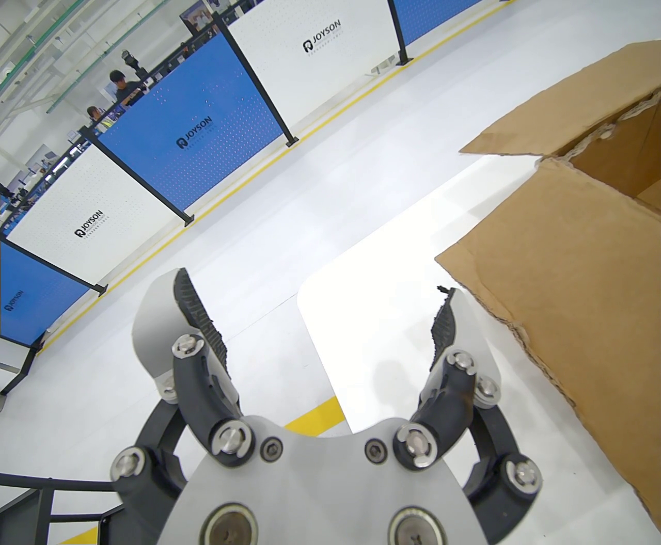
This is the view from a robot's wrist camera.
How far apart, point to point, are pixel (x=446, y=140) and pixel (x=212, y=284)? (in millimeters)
1888 mm
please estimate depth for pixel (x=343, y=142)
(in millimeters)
2091 mm
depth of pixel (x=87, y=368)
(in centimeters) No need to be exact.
206 cm
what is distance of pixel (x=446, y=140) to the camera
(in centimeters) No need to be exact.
153 cm
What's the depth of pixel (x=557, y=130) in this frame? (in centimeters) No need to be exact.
21 cm
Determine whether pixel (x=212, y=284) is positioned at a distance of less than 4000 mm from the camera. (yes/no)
Yes
